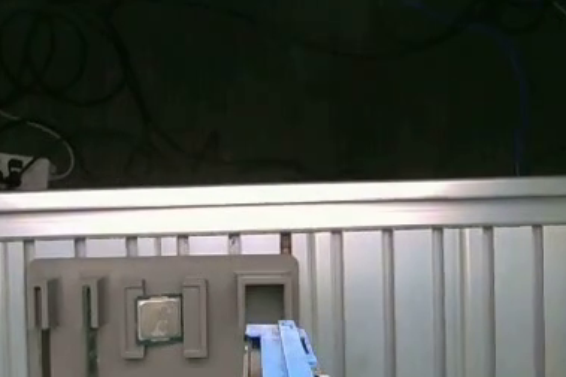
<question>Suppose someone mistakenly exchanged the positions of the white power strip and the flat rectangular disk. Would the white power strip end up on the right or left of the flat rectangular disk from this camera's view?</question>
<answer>right</answer>
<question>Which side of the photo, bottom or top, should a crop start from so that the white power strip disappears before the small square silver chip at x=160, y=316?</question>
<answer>top</answer>
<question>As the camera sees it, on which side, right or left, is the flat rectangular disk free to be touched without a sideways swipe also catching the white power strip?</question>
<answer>right</answer>
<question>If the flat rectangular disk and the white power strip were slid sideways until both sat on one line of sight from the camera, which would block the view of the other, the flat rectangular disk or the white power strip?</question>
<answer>the flat rectangular disk</answer>
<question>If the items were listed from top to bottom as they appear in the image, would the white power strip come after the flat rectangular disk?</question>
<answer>no</answer>
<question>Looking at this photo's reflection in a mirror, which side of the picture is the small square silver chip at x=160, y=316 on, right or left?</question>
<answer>right</answer>
